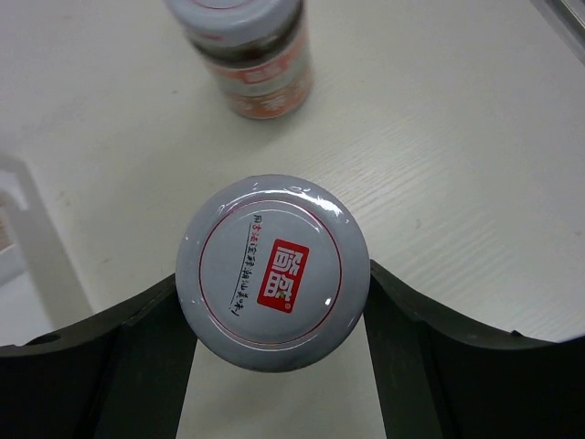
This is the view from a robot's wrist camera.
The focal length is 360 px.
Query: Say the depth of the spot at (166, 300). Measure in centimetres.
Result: Maybe 10.4 centimetres.
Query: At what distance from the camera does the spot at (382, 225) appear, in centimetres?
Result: 22.3 centimetres from the camera.
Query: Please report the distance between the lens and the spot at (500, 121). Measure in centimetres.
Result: Estimated at 22.5 centimetres.
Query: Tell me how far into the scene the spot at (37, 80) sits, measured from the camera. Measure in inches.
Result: That's 10.3 inches.
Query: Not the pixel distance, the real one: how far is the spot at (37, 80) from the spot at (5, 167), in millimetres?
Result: approx 68 millimetres
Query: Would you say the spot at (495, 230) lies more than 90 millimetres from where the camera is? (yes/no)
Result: Yes
